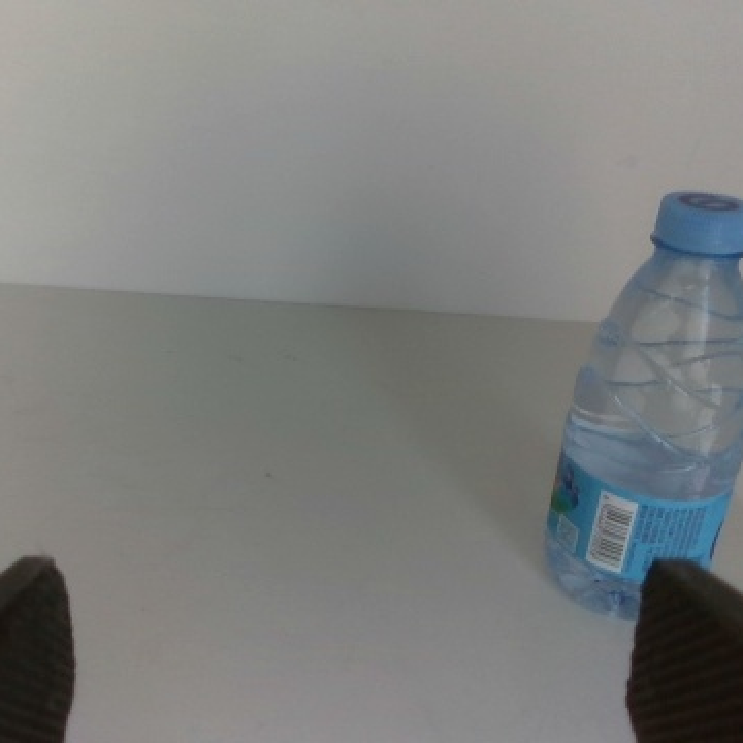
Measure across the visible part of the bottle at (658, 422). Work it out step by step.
True span ~ 16.4 cm
Edges: (613, 613), (713, 194)
Span in the image = sqrt((713 - 613)**2 + (613 - 194)**2) = 431 px
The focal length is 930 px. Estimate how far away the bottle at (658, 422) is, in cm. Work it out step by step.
Depth = focal length * true span / span in the image = 930 * 16.4 / 431 = 35.4 cm
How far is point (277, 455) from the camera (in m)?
0.473
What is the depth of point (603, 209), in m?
0.612
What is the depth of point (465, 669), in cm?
34.9
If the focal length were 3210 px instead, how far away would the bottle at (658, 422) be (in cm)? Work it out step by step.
Depth = focal length * true span / span in the image = 3210 * 16.4 / 431 = 122.1 cm
